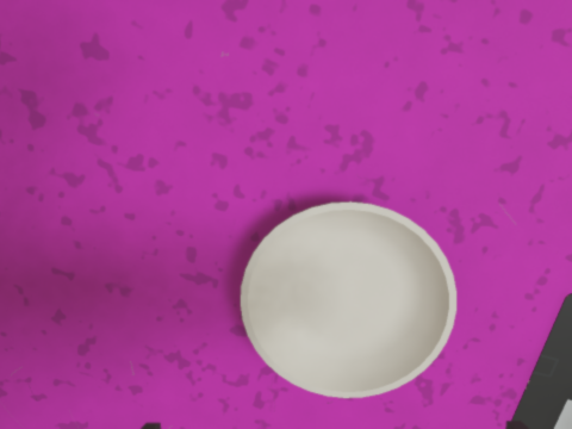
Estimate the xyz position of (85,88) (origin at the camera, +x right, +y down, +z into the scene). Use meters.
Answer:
(-0.082, -0.052, 0.202)

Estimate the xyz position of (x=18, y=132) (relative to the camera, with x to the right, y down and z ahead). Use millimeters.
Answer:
(-113, -35, 211)

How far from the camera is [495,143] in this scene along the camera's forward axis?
0.620ft

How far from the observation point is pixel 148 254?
0.220m

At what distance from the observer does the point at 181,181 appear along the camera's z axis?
20.9 centimetres

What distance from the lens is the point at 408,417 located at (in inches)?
9.06

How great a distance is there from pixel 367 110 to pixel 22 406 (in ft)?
0.741

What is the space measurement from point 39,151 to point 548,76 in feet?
0.695

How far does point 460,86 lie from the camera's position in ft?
0.605

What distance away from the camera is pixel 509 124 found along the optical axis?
18.6 cm

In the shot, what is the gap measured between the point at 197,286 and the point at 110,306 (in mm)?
43

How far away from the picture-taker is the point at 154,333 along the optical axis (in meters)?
0.232

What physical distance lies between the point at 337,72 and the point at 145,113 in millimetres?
81

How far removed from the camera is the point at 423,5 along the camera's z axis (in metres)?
0.178
